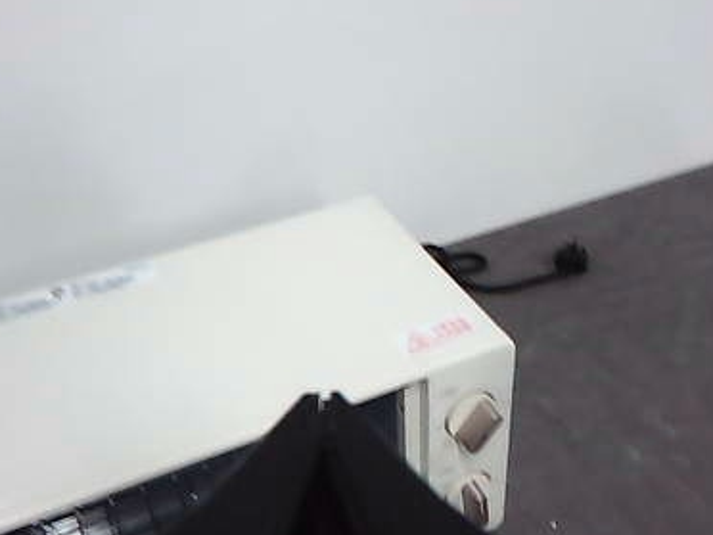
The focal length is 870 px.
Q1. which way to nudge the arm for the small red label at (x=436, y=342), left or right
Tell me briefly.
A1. For the small red label at (x=436, y=342), it's right.

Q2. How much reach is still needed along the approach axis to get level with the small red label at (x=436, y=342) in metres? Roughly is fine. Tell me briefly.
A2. 0.38 meters in the pointing direction.

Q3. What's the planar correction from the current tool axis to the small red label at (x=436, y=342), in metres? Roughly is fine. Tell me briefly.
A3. Go 0.07 meters right and 0.18 meters down.

